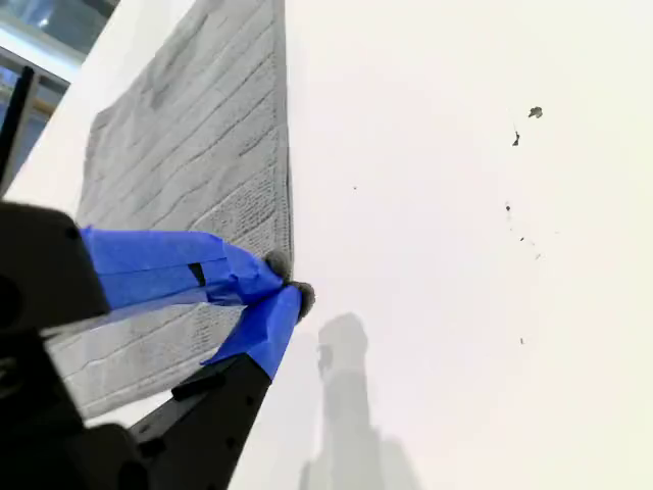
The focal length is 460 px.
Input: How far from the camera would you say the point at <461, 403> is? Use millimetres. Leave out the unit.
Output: 126
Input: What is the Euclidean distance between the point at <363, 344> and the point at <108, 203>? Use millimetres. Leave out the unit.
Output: 328
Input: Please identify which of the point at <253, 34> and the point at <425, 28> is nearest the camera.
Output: point at <425, 28>
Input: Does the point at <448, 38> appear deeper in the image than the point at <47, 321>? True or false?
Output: true
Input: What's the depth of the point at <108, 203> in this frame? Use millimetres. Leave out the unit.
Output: 403
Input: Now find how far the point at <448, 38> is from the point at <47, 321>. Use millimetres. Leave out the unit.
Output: 160
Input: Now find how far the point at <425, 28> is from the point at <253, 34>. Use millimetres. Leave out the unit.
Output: 148
